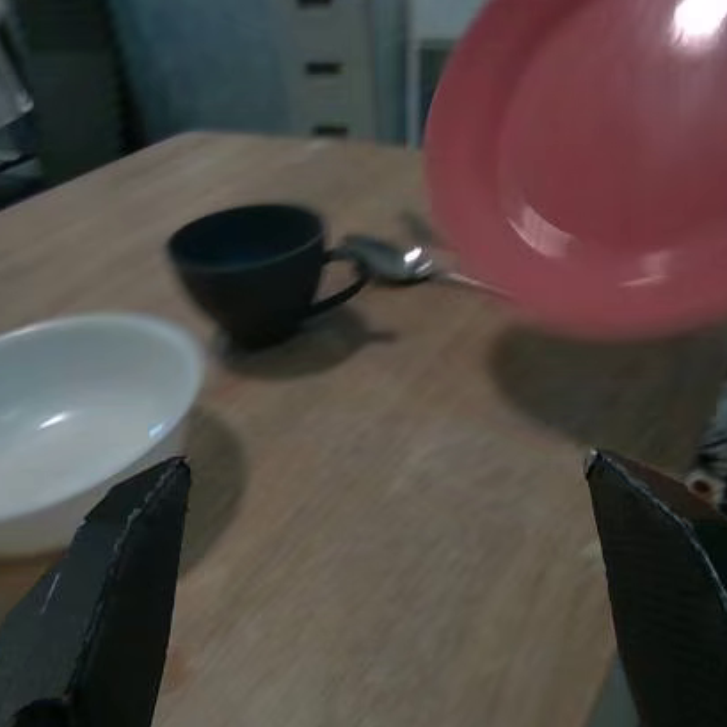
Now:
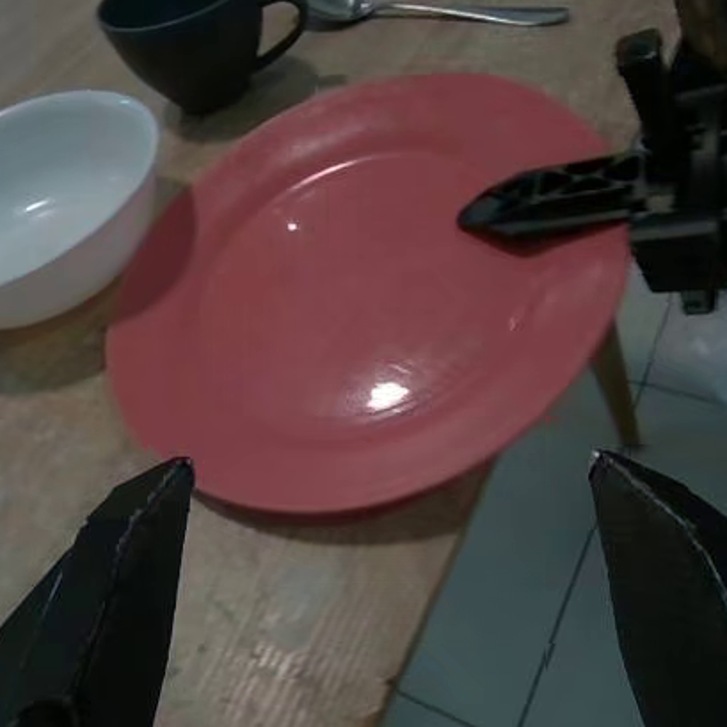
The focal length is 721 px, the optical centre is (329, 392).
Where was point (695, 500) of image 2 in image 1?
on the gripper
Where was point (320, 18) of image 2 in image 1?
[377, 275]
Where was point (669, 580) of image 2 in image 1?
on the gripper
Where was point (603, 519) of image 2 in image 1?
on the gripper
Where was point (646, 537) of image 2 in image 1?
on the gripper
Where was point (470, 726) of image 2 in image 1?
out of view
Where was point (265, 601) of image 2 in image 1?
out of view
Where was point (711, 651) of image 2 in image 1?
on the gripper
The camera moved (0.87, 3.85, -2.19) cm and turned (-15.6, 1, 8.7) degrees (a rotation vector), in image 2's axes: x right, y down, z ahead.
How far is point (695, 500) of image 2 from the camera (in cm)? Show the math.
Same point in image 1: it moves with the camera, so can't triangulate
Estimated depth ≈ 8.9 cm
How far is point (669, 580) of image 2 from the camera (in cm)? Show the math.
Same point in image 1: it moves with the camera, so can't triangulate
Estimated depth ≈ 8.4 cm
